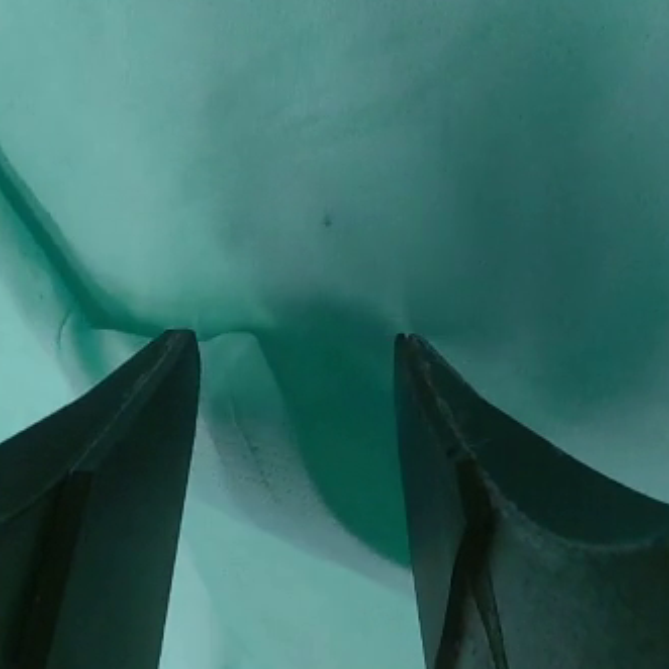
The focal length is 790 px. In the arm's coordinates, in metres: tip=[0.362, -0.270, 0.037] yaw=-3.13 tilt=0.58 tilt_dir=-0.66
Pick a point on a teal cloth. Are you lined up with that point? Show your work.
Teal cloth: pixel (538, 49)
Where the gripper would land: (340, 297)
Error right in the image ≈ 0.034 m
Error up in the image ≈ 0.057 m
Image right, in the arm's axes = (cos(yaw), sin(yaw)) = (cos(-3.13), sin(-3.13)) = (-1.000, -0.012)
Image up, in the arm's axes = (-sin(yaw), cos(yaw)) = (0.012, -1.000)
Move = error right × image right + error up × image up = 0.034 × (-1.000, -0.012) + 0.057 × (0.012, -1.000) = (-0.033, -0.057) m
Goal = tip + move = (0.362, -0.270) + (-0.033, -0.057) = (0.329, -0.327) m
Length of the move = √((-0.033)² + (-0.057)²) = 0.066 m
Lined up (within 0.02 m)? 0.066 ≥ 0.02, so no
